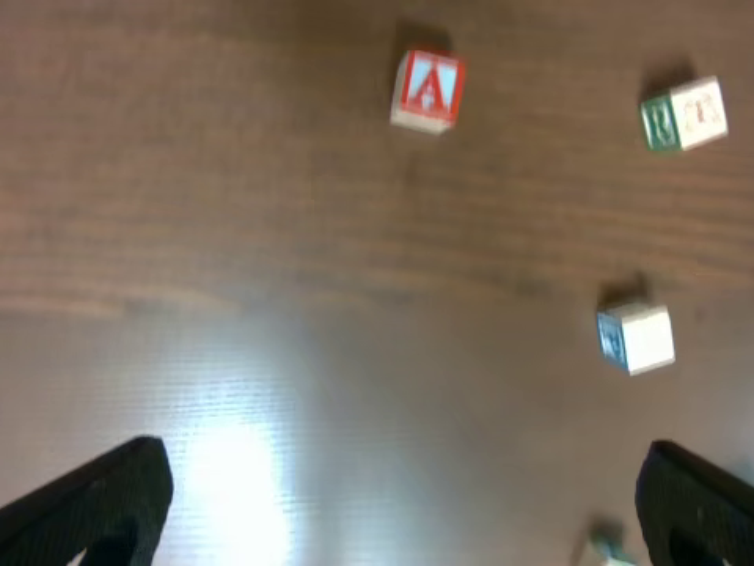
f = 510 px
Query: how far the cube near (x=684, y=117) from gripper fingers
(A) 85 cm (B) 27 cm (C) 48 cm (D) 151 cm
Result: (B)
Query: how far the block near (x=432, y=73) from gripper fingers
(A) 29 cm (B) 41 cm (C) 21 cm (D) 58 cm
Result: (C)
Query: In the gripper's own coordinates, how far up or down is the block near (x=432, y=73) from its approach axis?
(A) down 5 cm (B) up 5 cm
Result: (B)
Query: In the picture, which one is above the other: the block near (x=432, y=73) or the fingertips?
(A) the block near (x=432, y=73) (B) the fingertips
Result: (A)
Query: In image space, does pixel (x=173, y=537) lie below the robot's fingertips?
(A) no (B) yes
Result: (B)
